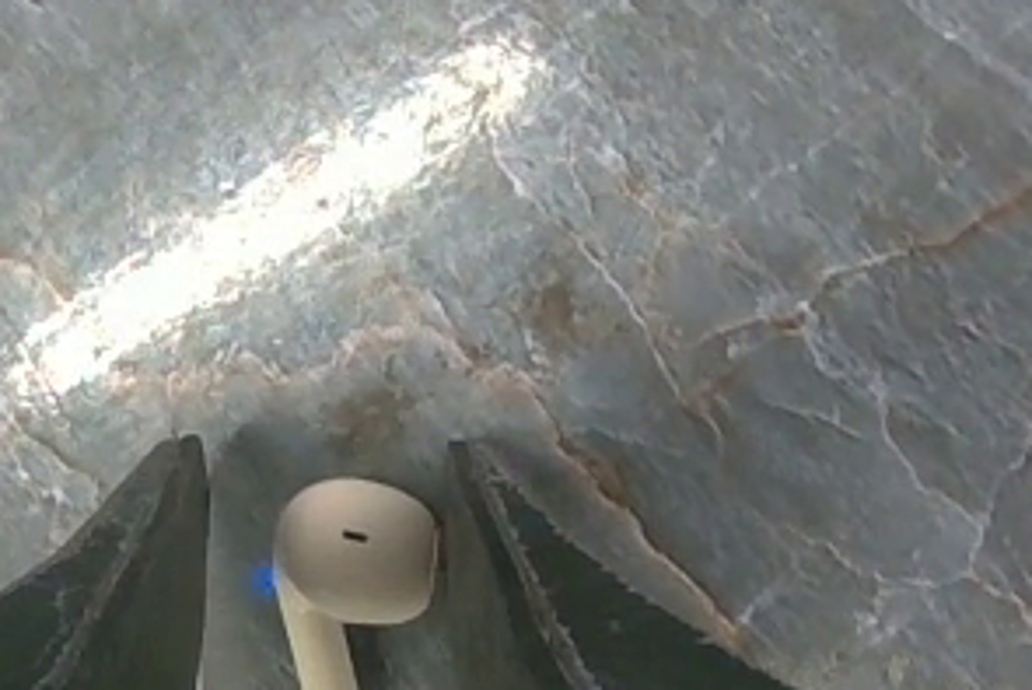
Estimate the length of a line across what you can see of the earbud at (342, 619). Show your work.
Real size ≈ 1.4 cm
Endpoints: (285, 619), (411, 619)
Size in pixels = 411 - 285 = 126 px
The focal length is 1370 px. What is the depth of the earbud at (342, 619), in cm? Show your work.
Depth = focal length × real size / size in pixels = 1370 × 1.4 / 126 = 15.2 cm
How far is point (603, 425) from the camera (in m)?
0.150
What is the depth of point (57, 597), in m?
0.100
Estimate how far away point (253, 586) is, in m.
0.159
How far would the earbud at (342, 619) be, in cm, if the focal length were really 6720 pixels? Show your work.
Depth = focal length × real size / size in pixels = 6720 × 1.4 / 126 = 74.7 cm
